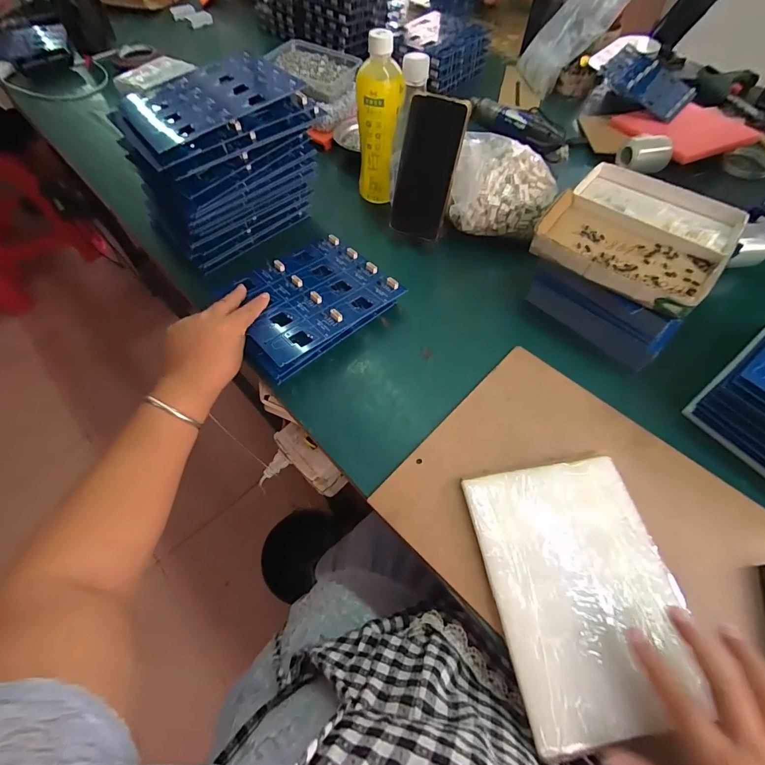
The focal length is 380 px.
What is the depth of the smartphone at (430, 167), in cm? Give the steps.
Edges: (443, 95), (412, 238)
Actual size across the line of sight ≈ 20.1 cm
Size in pixels = √((443 − 412)² + (238 − 95)²) = 146 px
Distance from the camera = focal length × actual size ÷ size in pixels = 380 × 20.1 ÷ 146 = 52.3 cm
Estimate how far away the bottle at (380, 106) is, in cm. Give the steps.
Edges: (380, 28), (380, 204)
Actual size across the line of sight ≈ 25.0 cm
Size in pixels = 204 − 28 = 176 px
Distance from the camera = focal length × actual size ÷ size in pixels = 380 × 25.0 ÷ 176 = 54.0 cm
